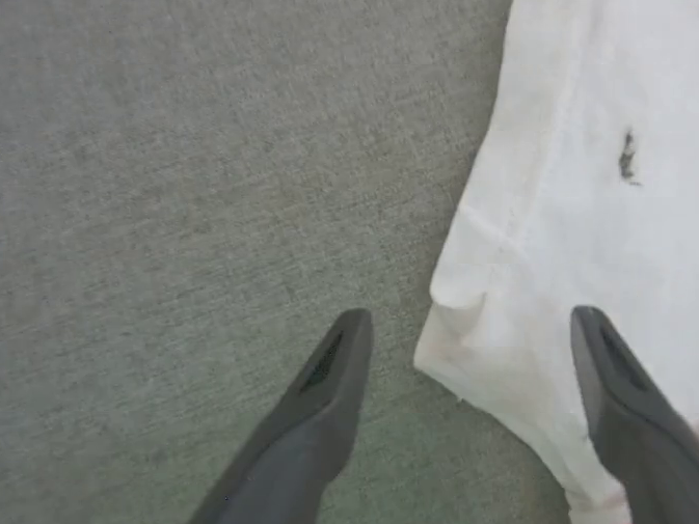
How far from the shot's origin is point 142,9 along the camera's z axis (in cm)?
13.6

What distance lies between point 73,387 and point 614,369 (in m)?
0.115

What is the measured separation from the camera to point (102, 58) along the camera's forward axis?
0.136 m

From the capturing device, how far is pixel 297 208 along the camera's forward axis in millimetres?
126

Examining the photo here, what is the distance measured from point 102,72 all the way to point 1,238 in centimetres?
4.5

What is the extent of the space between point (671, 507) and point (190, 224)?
112 millimetres

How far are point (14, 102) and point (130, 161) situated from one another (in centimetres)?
3.2

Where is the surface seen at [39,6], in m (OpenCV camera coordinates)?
(-0.073, -0.061, 0.138)

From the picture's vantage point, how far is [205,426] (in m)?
0.119

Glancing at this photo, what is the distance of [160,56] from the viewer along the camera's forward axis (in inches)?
5.29

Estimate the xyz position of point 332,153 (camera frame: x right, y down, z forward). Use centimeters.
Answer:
(-0.3, -2.7, 12.8)

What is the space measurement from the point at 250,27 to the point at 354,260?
0.064m

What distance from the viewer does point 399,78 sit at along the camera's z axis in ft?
0.428

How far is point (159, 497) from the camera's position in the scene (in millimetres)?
118

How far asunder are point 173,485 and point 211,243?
5.5cm

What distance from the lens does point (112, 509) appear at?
4.67 inches

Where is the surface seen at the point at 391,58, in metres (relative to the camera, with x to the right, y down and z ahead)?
(0.011, -0.052, 0.132)

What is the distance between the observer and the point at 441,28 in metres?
0.132
